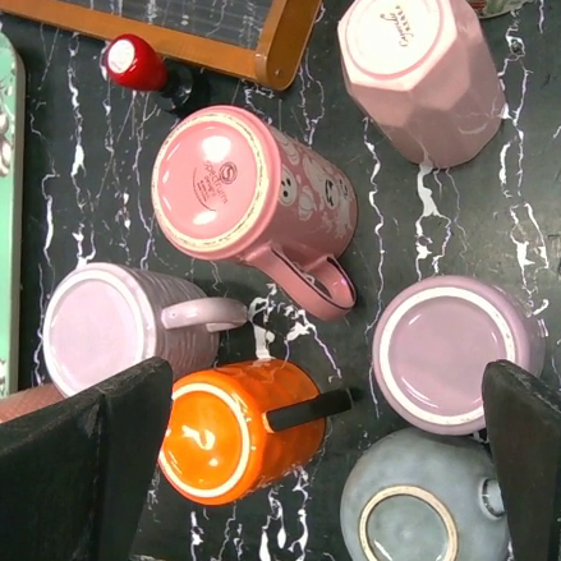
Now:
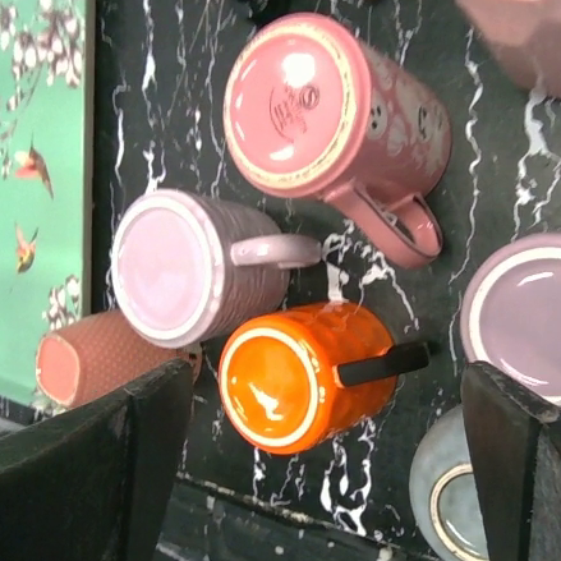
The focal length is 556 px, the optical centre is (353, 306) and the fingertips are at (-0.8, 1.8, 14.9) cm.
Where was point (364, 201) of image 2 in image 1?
[282, 260]
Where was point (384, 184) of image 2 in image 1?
[300, 247]
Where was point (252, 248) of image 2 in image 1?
[182, 311]
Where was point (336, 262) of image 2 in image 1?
[262, 323]
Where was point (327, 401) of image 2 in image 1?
[259, 448]
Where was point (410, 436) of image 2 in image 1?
[341, 479]
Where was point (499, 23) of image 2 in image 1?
[382, 109]
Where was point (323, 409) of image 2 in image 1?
[255, 456]
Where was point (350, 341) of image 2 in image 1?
[279, 392]
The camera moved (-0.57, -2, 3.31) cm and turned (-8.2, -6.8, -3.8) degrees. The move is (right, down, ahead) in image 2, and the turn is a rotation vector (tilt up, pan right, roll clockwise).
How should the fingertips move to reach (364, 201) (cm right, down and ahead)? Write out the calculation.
In image 1: (282, 260)
Lens distortion: small
Corrected for the turn = (282, 260) rotated by (8.2, 6.8, 3.8) degrees = (353, 176)
Parallax in y = 176 − 201 = -25 px
Pixels from centre = 176 − 306 = -130 px
Depth = (focal length × move down − pixels from centre × move ahead) ÷ parallax = (556 × (-2) − (-130) × 3.31) ÷ (-25) = (-1112 − (-430.3)) ÷ (-25) = -681.7 ÷ (-25) = 27.3 cm
Right of the camera = (x − centre x) × depth ÷ focal length = (364 − 353) × 27.3 ÷ 556 = 0.5 cm
Down from the camera = (y − centre y) × depth ÷ focal length = (201 − 306) × 27.3 ÷ 556 = -5.2 cm
Offset = (right, down, depth) − fingertips = (0.5, -5.2, 27.3) − (-0.8, 1.8, 14.9) = (1.3, -7.0, 12.4) cm
Is that point where the fingertips would close? no
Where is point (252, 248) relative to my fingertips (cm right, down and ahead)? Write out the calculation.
In image 1: (182, 311)
Lens distortion: small
Corrected for the turn = (182, 311) rotated by (8.2, 6.8, 3.8) degrees = (253, 223)
Parallax in y = 223 − 248 = -25 px
Pixels from centre = 223 − 306 = -83 px
Depth = (focal length × move down − pixels from centre × move ahead) ÷ parallax = (556 × (-2) − (-83) × 3.31) ÷ (-25) = (-1112 − (-274.73)) ÷ (-25) = -837.27 ÷ (-25) = 33.5 cm
Right of the camera = (x − centre x) × depth ÷ focal length = (252 − 353) × 33.5 ÷ 556 = -6.1 cm
Down from the camera = (y − centre y) × depth ÷ focal length = (248 − 306) × 33.5 ÷ 556 = -3.5 cm
Offset = (right, down, depth) − fingertips = (-6.1, -3.5, 33.5) − (-0.8, 1.8, 14.9) = (-5.3, -5.3, 18.6) cm
Is that point where the fingertips would close? no
